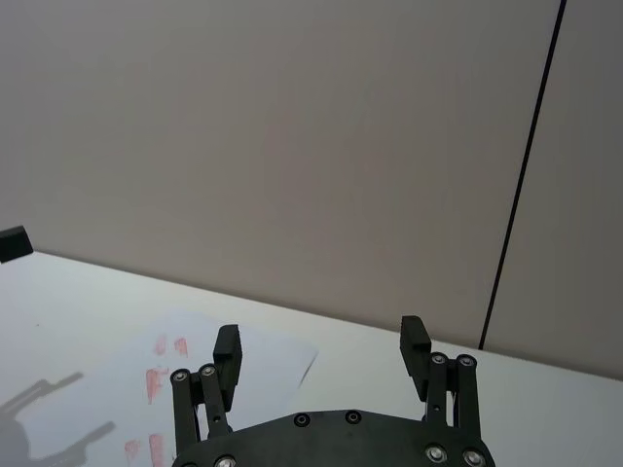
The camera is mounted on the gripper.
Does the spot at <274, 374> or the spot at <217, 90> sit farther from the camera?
the spot at <217, 90>
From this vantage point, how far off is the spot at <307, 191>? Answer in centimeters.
49.0 centimetres
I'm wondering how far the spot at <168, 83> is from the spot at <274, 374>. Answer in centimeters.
39.3 centimetres
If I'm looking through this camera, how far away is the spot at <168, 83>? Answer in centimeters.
50.4 centimetres
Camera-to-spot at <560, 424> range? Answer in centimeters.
37.1 centimetres
